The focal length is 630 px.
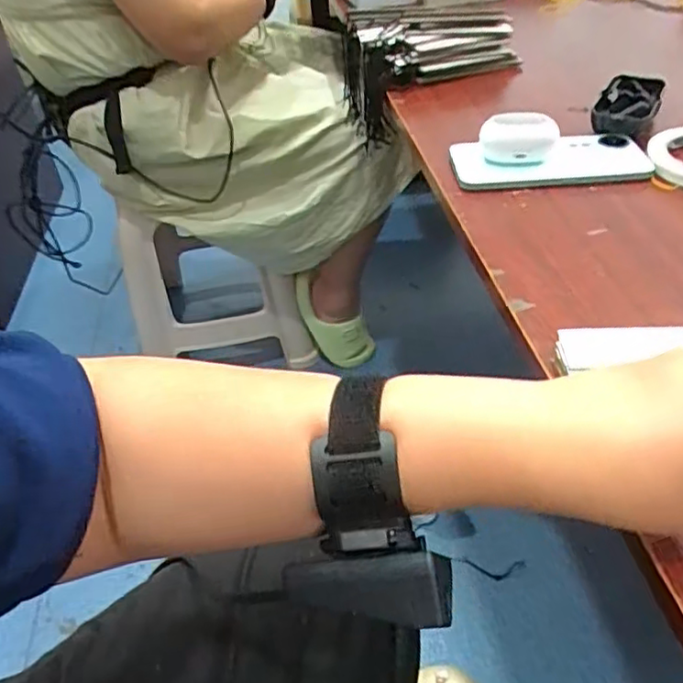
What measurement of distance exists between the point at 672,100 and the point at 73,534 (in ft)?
3.558

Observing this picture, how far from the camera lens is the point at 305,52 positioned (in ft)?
4.084

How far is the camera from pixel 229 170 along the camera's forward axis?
1017 mm

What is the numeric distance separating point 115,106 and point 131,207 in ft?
0.669

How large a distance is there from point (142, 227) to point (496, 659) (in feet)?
3.125

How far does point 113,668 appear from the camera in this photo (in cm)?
37.3

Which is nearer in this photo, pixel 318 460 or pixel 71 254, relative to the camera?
pixel 318 460

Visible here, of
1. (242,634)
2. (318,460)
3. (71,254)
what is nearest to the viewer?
(318,460)

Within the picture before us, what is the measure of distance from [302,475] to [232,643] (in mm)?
175

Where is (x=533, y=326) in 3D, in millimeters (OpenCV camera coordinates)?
(121, -9, 393)

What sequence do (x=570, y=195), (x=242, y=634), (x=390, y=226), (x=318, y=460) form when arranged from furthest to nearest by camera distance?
(x=390, y=226) > (x=570, y=195) > (x=242, y=634) > (x=318, y=460)

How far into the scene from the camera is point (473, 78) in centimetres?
71.0

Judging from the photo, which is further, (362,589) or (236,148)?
(236,148)

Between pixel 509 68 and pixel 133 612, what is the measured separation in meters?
0.673

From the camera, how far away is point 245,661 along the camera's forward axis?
37.9cm

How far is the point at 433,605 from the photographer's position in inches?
10.04

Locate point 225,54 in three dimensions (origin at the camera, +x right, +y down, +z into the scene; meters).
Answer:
(-0.165, -0.408, 0.893)

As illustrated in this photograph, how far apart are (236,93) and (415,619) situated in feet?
3.086

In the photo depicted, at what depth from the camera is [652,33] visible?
927mm

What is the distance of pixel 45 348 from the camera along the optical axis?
27.4 cm

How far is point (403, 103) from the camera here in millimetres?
691

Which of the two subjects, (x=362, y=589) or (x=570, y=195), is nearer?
(x=362, y=589)

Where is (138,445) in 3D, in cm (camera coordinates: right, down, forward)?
(-8.3, 4.3, 26.4)
